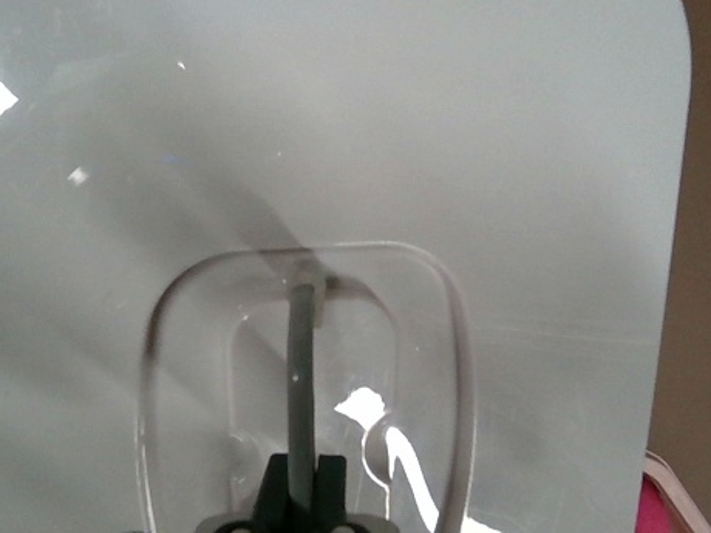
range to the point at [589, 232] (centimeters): 18
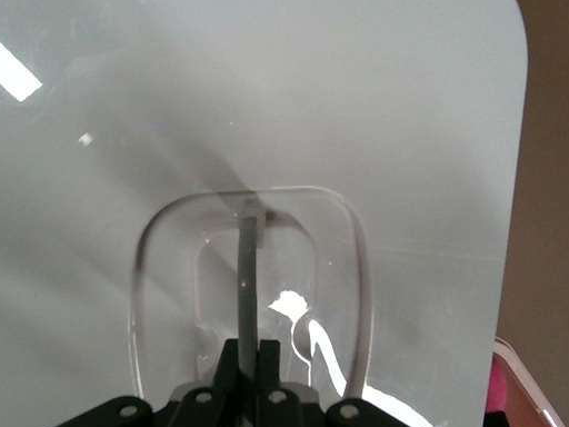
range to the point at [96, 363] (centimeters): 18
